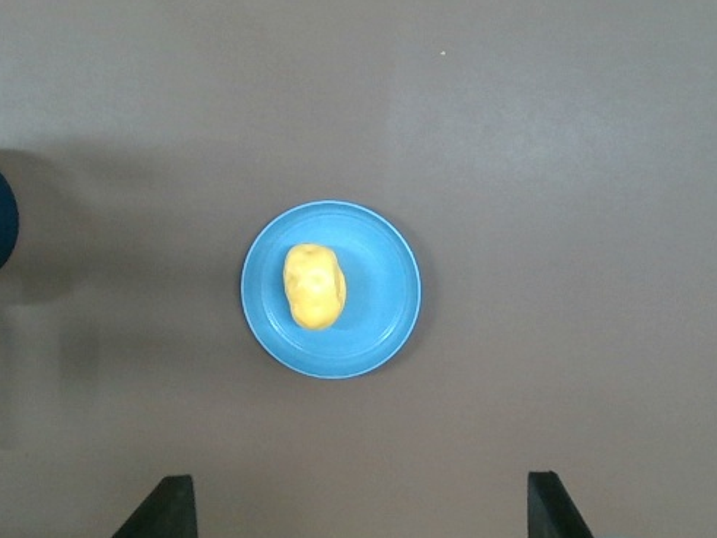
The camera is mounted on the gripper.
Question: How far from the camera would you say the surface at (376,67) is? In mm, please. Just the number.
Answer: 612

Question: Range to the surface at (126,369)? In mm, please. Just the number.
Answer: 691

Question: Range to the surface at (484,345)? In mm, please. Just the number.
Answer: 641

